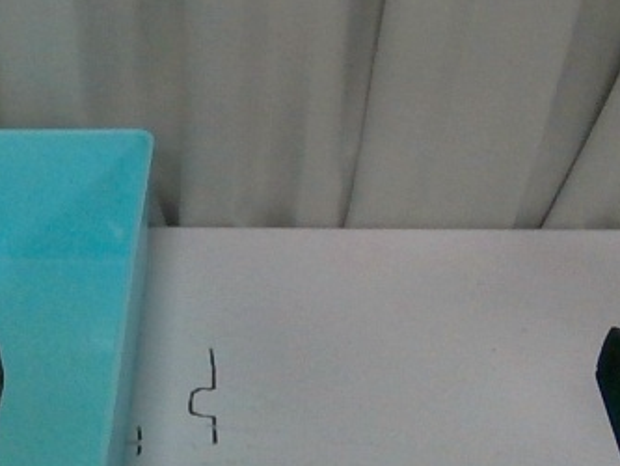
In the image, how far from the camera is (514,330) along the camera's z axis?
502 mm

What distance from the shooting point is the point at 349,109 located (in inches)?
20.31

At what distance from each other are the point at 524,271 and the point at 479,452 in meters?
0.174

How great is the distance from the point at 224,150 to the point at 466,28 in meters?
0.178

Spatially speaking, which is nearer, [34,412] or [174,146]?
[34,412]

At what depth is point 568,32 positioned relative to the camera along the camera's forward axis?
48.1 centimetres

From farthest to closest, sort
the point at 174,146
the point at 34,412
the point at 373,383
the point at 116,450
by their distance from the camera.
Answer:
the point at 174,146 → the point at 373,383 → the point at 34,412 → the point at 116,450

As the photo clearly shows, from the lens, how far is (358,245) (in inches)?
22.08

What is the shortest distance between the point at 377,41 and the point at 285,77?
63mm

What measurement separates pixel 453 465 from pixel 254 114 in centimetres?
24.8

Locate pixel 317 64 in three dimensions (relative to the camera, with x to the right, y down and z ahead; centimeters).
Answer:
(0.4, -11.0, 48.2)

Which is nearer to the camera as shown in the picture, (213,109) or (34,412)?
(34,412)

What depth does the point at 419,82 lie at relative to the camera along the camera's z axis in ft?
1.622

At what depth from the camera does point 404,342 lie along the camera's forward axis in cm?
48.2

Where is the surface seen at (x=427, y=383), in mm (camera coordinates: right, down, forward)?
(68, 88, 458)

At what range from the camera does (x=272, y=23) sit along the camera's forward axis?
45.9 cm

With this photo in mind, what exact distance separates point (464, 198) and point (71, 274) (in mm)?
291

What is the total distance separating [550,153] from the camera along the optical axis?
558mm

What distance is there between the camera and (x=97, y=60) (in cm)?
46.3

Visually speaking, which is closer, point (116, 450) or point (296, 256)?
point (116, 450)

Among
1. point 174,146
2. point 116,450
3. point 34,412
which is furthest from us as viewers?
point 174,146

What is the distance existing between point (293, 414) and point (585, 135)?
11.74 inches

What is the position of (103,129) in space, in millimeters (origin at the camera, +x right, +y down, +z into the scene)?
(-132, -66, 461)
